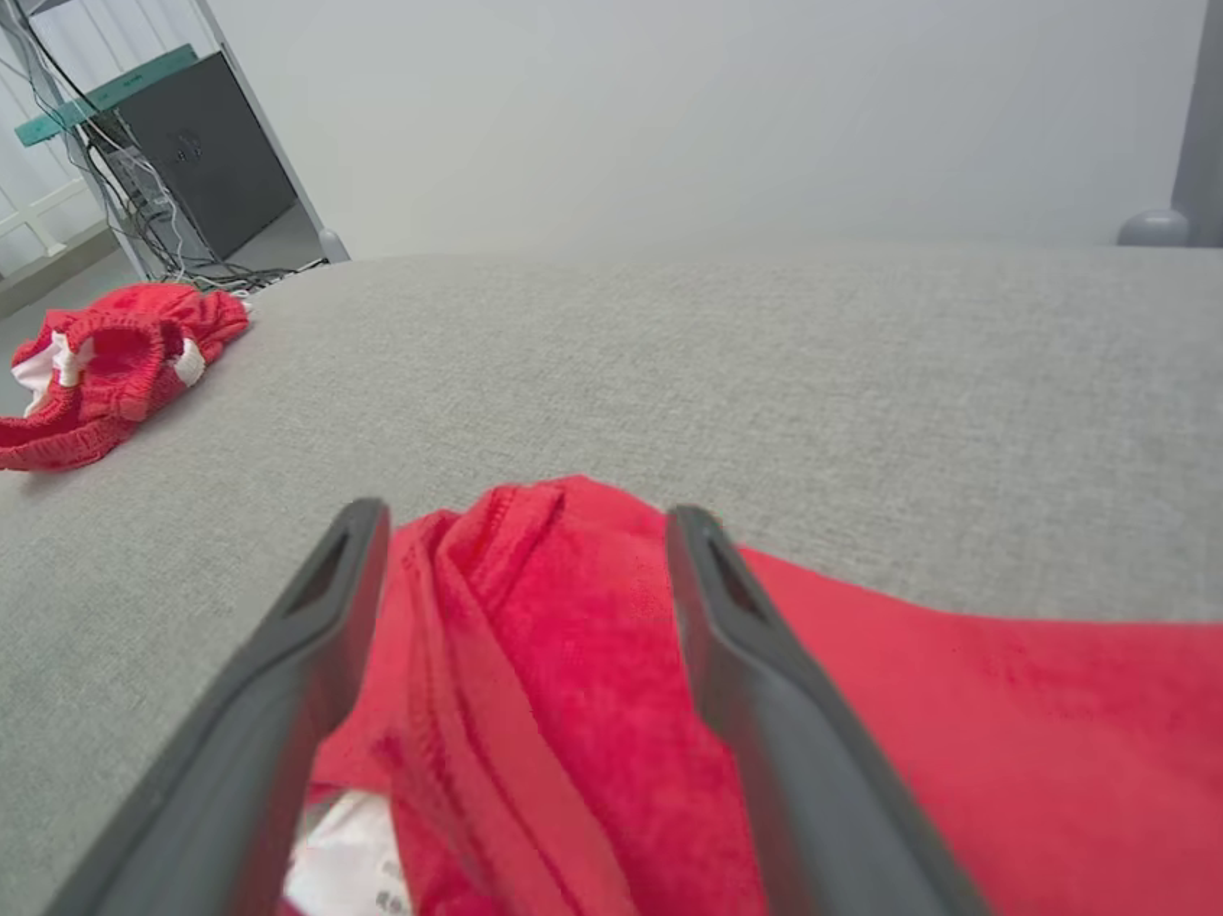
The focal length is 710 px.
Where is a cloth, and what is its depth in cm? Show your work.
Position in the image: (116, 356)
Opposite edges: (48, 311), (140, 423)
Span in the image = sqrt((140 - 48)^2 + (423 - 311)^2) = 145 px
Real span: about 8.3 cm
Depth = focal length * real span / span in the image = 710 * 8.3 / 145 = 40.6 cm
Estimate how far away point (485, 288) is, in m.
0.42
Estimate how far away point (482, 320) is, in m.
0.38
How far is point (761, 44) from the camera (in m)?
0.54
